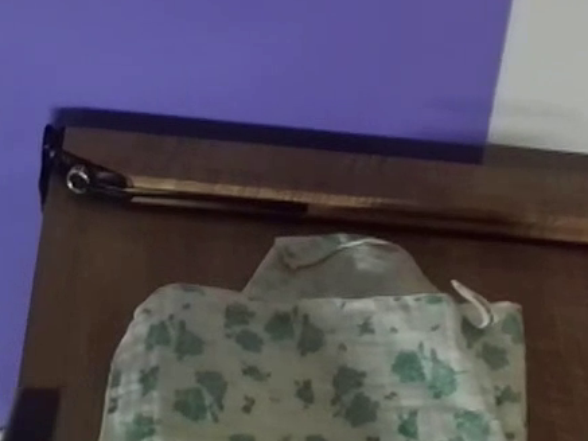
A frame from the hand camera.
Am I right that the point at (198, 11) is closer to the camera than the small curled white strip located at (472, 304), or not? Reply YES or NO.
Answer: NO
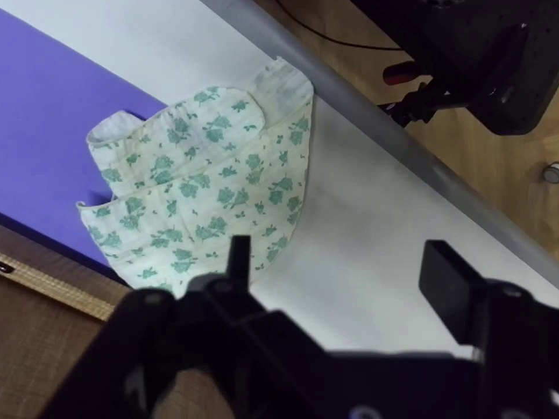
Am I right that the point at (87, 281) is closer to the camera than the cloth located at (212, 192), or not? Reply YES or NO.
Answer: YES
